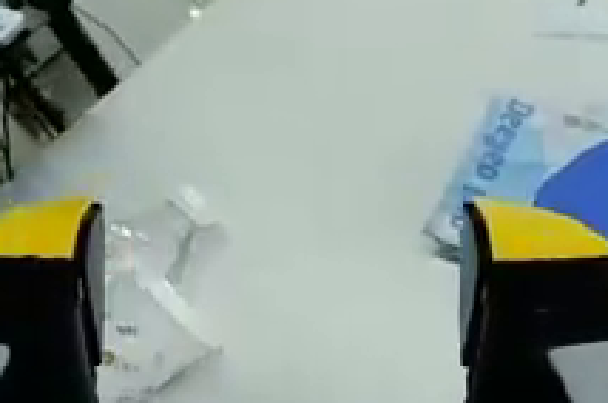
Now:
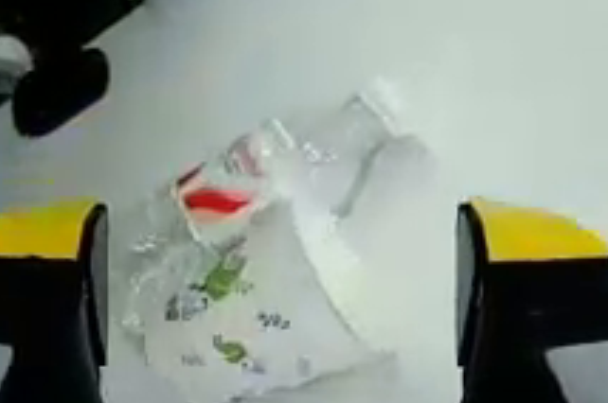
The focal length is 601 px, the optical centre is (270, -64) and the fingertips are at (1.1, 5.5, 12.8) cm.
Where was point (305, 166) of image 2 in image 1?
[138, 248]
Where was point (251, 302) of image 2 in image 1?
[115, 321]
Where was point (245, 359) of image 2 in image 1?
[115, 361]
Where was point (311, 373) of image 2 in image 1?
[167, 367]
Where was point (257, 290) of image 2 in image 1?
[113, 316]
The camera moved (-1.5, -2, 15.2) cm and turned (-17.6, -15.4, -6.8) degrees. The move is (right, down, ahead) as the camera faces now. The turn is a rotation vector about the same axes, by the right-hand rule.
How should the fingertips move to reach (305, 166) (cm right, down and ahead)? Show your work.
Same point in image 1: (138, 248)
Lens distortion: too large to triangulate
Depth by eye ≈ 24.6 cm
Right of the camera ≈ 1.5 cm
Down from the camera ≈ 10.0 cm
From the fingertips = (right, down, depth) − fingertips = (1.5, 10.0, 24.6) − (1.1, 5.5, 12.8) = (0.4, 4.5, 11.8) cm
Between the fingers? no
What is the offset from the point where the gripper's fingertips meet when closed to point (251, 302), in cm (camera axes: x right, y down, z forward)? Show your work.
Same point in image 1: (115, 321)
Lens distortion: too large to triangulate
Depth by eye ≈ 18.5 cm
Right of the camera ≈ -0.7 cm
Down from the camera ≈ 13.1 cm
From the fingertips = (right, down, depth) − fingertips = (-0.7, 13.1, 18.5) − (1.1, 5.5, 12.8) = (-1.8, 7.6, 5.7) cm
Between the fingers? no
